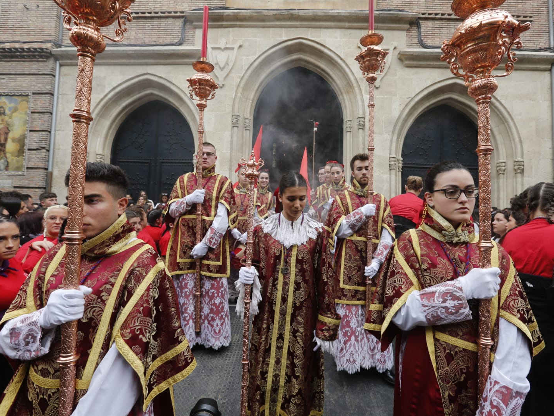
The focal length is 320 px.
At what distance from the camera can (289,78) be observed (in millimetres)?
10203

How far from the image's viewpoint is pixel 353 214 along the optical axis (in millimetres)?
3738

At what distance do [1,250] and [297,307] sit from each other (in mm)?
2200

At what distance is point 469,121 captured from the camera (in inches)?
379

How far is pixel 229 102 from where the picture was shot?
896 centimetres

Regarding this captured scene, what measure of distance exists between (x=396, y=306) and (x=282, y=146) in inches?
413

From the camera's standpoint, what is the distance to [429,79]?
8937mm

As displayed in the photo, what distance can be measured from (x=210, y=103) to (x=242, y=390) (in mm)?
7923

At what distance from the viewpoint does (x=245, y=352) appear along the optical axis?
8.37ft

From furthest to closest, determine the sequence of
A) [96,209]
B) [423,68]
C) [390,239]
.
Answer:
1. [423,68]
2. [390,239]
3. [96,209]

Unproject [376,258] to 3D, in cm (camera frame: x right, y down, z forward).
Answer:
(115, 57, 365)

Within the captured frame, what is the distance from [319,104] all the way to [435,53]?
3.75 meters

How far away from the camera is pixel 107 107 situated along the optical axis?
9678 mm

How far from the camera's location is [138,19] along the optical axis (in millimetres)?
9604

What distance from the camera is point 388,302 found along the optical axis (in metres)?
1.80

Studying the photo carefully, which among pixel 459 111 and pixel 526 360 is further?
pixel 459 111

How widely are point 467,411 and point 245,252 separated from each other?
1785 mm

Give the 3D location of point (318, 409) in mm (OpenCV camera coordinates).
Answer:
(345, 1666, 2663)

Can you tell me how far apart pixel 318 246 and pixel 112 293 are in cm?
163

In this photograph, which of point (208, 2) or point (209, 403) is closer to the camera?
point (209, 403)

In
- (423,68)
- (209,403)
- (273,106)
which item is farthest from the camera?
(273,106)

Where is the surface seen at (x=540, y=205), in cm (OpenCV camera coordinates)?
(224, -2, 266)
